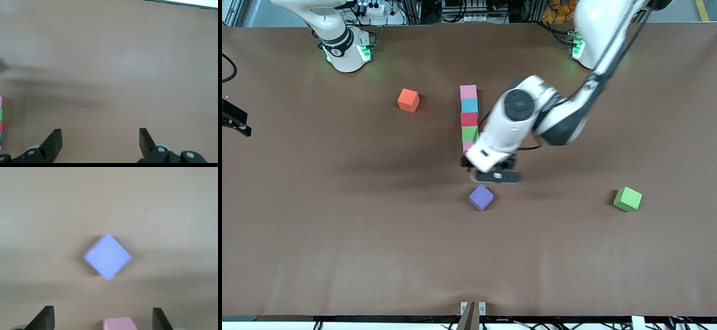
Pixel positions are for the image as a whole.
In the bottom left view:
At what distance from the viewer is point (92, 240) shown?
1.151ft

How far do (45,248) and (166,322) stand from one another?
28.3 cm

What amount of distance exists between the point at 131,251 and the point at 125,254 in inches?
2.66

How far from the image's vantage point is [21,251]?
33.3 cm

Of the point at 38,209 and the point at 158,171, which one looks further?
the point at 158,171

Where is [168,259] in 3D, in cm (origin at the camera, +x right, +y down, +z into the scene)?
(13.7, 2.7, 37.7)

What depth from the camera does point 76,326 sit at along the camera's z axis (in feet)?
1.173

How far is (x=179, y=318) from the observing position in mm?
390

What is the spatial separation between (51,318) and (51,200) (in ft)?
0.833

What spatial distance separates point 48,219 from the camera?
0.337 meters

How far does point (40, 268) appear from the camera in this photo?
34.0 centimetres

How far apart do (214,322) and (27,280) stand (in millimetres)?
452

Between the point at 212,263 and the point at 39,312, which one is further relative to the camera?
the point at 212,263

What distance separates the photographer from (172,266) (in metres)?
0.379

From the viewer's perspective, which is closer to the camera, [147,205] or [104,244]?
[104,244]

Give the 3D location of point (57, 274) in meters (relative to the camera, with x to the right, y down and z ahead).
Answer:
(-0.105, 0.053, 0.346)

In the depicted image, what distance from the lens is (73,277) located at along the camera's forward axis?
35.0 centimetres

